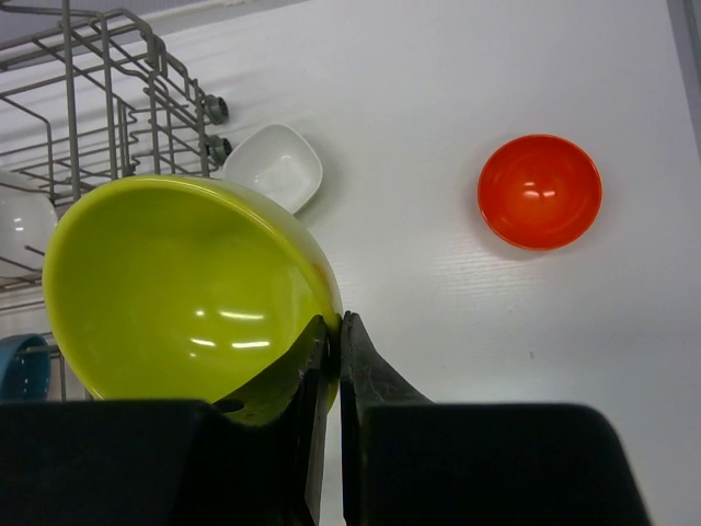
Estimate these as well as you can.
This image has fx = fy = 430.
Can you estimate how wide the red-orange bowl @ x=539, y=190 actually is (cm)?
11.4
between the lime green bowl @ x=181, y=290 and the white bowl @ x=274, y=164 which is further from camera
white bowl
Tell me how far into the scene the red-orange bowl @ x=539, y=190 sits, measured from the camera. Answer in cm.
43.8
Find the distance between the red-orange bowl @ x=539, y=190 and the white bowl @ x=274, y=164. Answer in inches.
11.5
